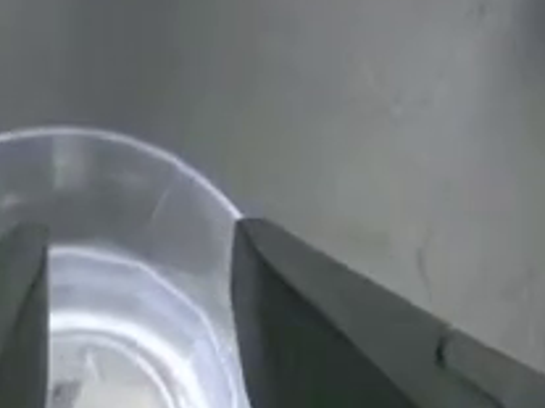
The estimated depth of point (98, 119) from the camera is 9.7 inches.
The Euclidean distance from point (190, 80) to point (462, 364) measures 7.5 inches.
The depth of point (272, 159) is 9.6 inches.
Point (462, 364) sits 2.9 inches from the camera.
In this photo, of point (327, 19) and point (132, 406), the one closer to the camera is point (132, 406).
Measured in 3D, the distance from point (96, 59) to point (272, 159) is 2.4 inches.
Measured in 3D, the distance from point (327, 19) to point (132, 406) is 5.2 inches.
